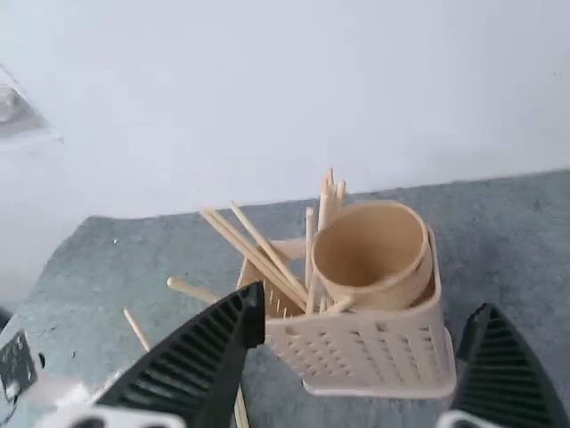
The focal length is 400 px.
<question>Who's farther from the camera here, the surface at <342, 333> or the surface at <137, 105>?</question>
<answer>The surface at <137, 105></answer>
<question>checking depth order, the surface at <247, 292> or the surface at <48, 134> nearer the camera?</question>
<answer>The surface at <247, 292></answer>
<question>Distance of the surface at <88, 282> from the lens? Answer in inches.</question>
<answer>24.7 inches</answer>
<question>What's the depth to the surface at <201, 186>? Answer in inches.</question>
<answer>24.9 inches</answer>
